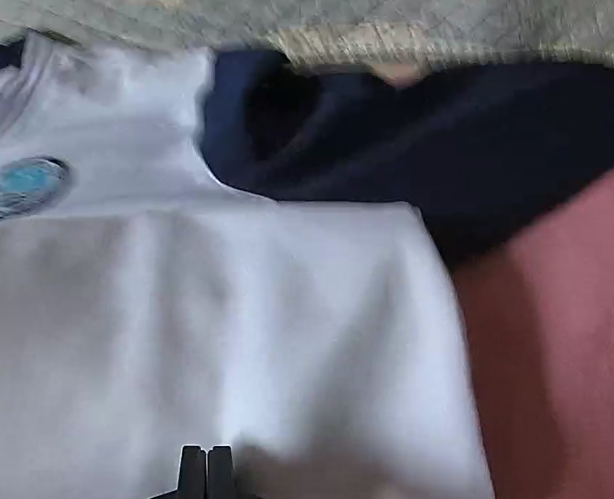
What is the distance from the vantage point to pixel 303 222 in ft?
0.579

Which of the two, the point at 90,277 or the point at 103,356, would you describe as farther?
the point at 90,277

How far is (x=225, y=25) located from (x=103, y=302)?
1.015 feet

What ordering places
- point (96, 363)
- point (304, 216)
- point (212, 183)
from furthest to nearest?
point (212, 183), point (304, 216), point (96, 363)

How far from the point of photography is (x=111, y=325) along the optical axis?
0.144 metres

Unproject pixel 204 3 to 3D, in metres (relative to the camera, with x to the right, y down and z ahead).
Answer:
(-0.077, -0.228, 0.357)

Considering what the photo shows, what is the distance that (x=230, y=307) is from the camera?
15.3 centimetres

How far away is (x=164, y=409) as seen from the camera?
127mm

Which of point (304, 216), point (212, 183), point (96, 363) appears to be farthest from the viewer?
point (212, 183)

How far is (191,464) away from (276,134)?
0.665 ft

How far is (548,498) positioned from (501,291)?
0.293 ft

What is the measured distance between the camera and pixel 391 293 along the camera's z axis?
15.5cm

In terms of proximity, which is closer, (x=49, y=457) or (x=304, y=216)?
(x=49, y=457)

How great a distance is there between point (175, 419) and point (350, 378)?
0.056m

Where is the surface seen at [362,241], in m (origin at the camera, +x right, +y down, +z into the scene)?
(0.021, -0.003, 0.169)

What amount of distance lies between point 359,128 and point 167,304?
16.5 cm

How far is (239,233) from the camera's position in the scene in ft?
0.572

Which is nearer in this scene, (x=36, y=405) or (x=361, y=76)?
(x=36, y=405)

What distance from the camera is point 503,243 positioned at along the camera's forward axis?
0.204m

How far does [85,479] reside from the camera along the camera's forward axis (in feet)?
0.362

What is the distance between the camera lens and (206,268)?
164mm

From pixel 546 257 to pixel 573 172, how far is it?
0.068 metres

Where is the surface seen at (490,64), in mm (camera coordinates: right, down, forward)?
(154, -155, 323)
